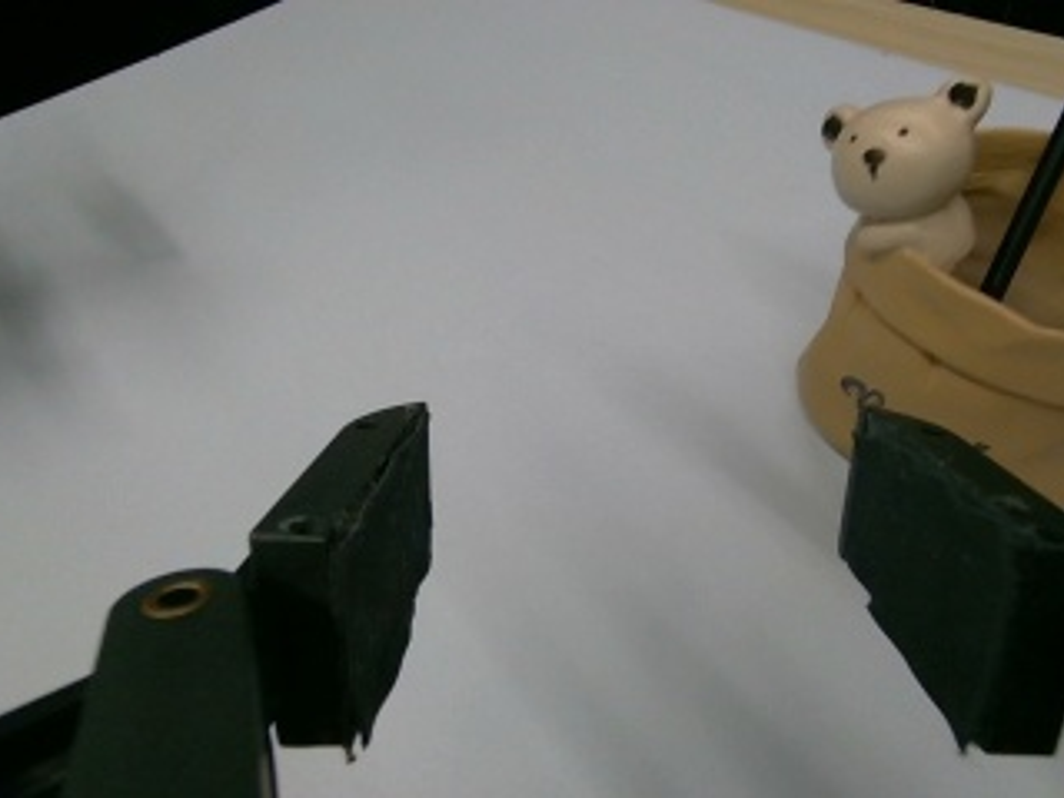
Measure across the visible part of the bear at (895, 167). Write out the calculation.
Actual span ≈ 2.7 cm
Edges: (828, 160), (967, 176)
Apparent span = √((967 − 828)² + (176 − 160)²) = 140 px
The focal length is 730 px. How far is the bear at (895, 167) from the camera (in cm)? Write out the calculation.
Depth = focal length × actual span ÷ apparent span = 730 × 2.7 ÷ 140 = 14.1 cm
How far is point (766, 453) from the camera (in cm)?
21.5
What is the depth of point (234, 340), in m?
0.290
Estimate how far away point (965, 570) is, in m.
0.074
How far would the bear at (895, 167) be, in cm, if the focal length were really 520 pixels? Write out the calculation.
Depth = focal length × actual span ÷ apparent span = 520 × 2.7 ÷ 140 = 10.0 cm
